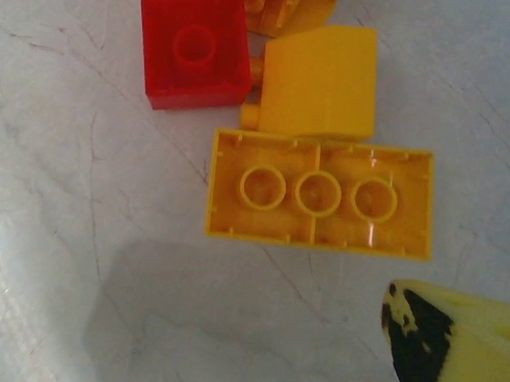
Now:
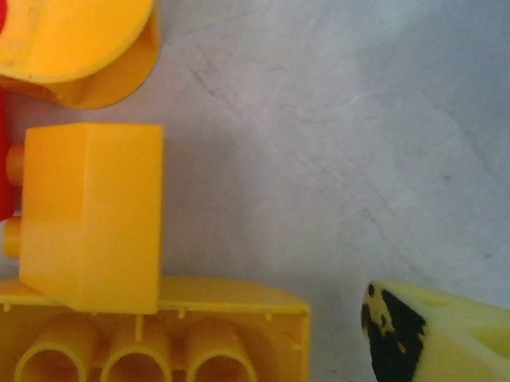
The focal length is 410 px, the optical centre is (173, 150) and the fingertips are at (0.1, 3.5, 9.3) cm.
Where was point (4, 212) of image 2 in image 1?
[244, 97]
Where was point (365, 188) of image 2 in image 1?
[479, 99]
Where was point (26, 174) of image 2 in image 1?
[266, 70]
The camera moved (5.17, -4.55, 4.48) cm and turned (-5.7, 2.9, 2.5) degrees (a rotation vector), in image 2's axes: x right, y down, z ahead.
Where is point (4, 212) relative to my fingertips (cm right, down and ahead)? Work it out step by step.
In image 1: (244, 97)
Lens distortion: small
Corrected for the turn = (244, 97) rotated by (5.7, -2.9, -2.5) degrees = (221, 53)
Disparity in x = 221 − 4 = 217 px
Pixels from centre = 221 − 173 = 48 px
Depth = (focal length × move right − pixels from centre × move ahead) / disparity = (410 × 5.17 − 48 × 4.48) / 217 = (2119.7 − 215.04) / 217 = 1904.66 / 217 = 8.8 cm
Right of the camera = (x − centre x) × depth / focal length = (4 − 173) × 8.8 / 410 = -3.6 cm
Down from the camera = (y − centre y) × depth / focal length = (212 − 150) × 8.8 / 410 = 1.3 cm
From the fingertips = (right, down, depth) − fingertips = (-3.6, 1.3, 8.8) − (0.1, 3.5, 9.3) = (-3.7, -2.2, -0.5) cm
Between the fingers? no
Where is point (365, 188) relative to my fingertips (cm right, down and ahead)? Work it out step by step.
In image 1: (479, 99)
Lens distortion: small
Corrected for the turn = (479, 99) rotated by (5.7, -2.9, -2.5) degrees = (450, 47)
Disparity in y = 47 − 188 = -141 px
Pixels from centre = 47 − 150 = -103 px
Depth = (focal length × move down − pixels from centre × move ahead) / disparity = (410 × (-4.55) − (-103) × 4.48) / (-141) = (-1865.5 − (-461.44)) / (-141) = -1404.06 / (-141) = 10.0 cm
Right of the camera = (x − centre x) × depth / focal length = (365 − 173) × 10.0 / 410 = 4.7 cm
Down from the camera = (y − centre y) × depth / focal length = (188 − 150) × 10.0 / 410 = 0.9 cm
From the fingertips = (right, down, depth) − fingertips = (4.7, 0.9, 10.0) − (0.1, 3.5, 9.3) = (4.6, -2.6, 0.7) cm
Between the fingers? no
